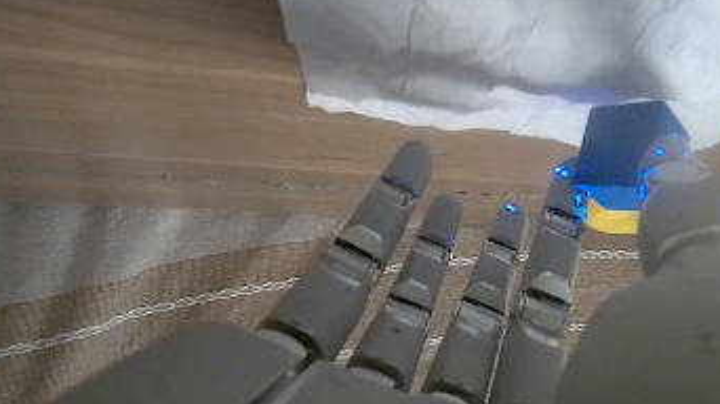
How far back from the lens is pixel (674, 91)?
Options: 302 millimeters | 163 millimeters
163 millimeters
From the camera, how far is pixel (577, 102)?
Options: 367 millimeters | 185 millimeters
185 millimeters
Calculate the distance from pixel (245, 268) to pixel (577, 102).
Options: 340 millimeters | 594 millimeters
594 millimeters
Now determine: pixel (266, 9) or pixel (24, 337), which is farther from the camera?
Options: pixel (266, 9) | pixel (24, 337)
pixel (24, 337)
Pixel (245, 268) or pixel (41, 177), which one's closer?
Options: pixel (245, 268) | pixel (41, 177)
pixel (41, 177)
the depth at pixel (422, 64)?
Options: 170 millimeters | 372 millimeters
170 millimeters
